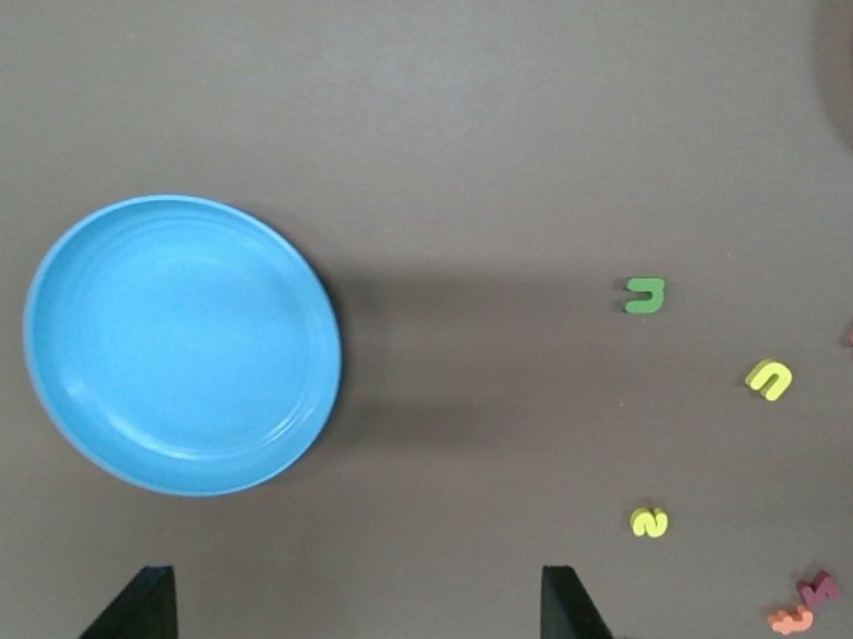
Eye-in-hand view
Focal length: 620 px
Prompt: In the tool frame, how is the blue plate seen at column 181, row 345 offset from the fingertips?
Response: left by 13.3 cm; up by 4.1 cm; forward by 24.7 cm

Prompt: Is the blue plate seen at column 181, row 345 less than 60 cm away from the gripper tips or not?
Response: yes

